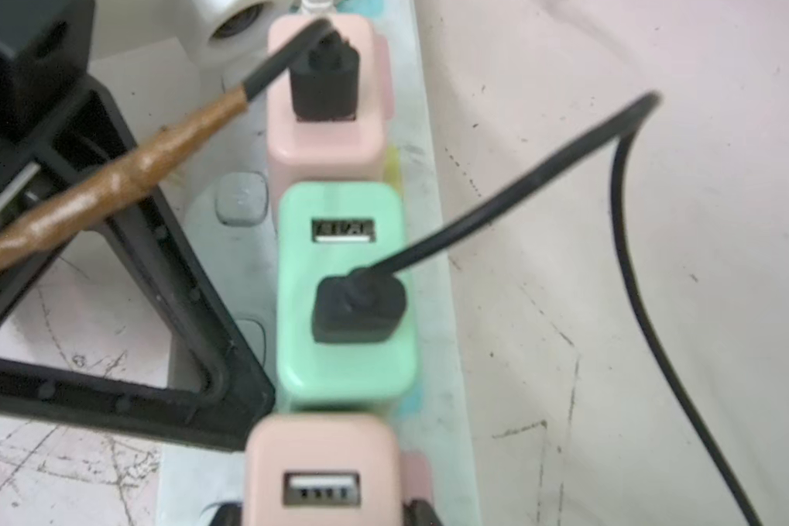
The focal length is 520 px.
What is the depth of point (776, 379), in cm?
16.4
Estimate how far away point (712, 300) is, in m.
0.17
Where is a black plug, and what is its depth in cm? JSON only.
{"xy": [358, 311], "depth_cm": 8.6}
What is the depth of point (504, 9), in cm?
22.5
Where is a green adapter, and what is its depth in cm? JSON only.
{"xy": [343, 221], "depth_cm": 10.2}
